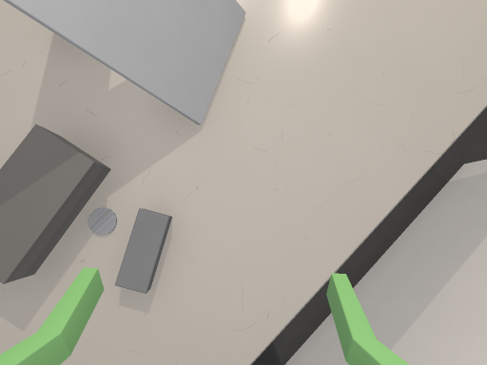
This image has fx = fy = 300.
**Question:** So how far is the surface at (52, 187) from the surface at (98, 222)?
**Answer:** 4.9 cm

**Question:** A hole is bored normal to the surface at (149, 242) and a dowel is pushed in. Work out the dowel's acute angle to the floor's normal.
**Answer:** 0 degrees

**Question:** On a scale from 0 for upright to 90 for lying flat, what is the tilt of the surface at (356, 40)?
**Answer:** 90 degrees

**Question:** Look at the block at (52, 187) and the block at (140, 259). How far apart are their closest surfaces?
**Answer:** 4.5 cm

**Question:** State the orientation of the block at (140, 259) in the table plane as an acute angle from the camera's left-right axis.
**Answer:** 75 degrees

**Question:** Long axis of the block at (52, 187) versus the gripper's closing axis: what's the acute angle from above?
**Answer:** 58 degrees

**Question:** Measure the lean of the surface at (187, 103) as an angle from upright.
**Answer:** 45 degrees

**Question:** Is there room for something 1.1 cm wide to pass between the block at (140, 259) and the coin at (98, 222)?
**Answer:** yes

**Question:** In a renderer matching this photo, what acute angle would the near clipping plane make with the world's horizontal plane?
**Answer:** 7 degrees

